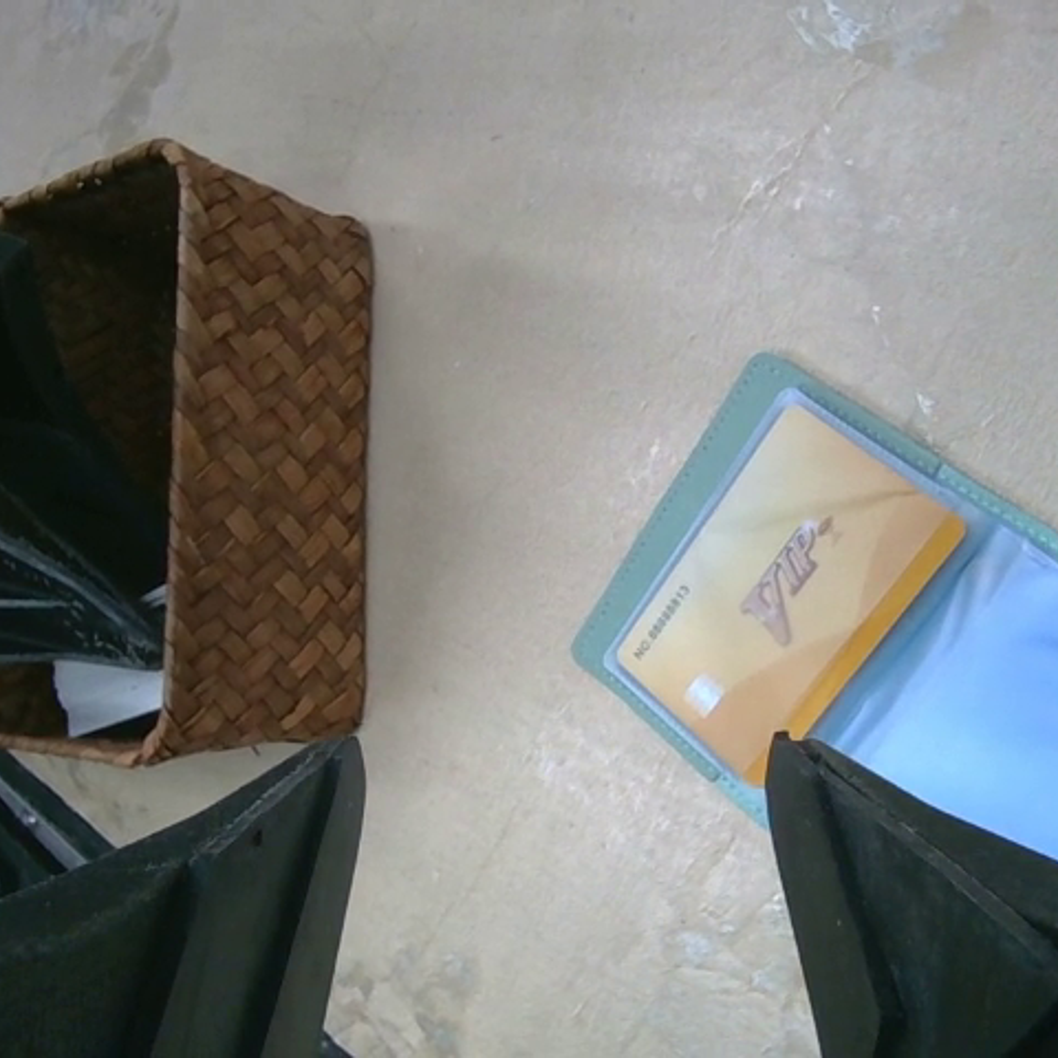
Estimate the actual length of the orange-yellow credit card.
About 3.4 inches.
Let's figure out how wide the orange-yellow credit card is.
About 2.2 inches.
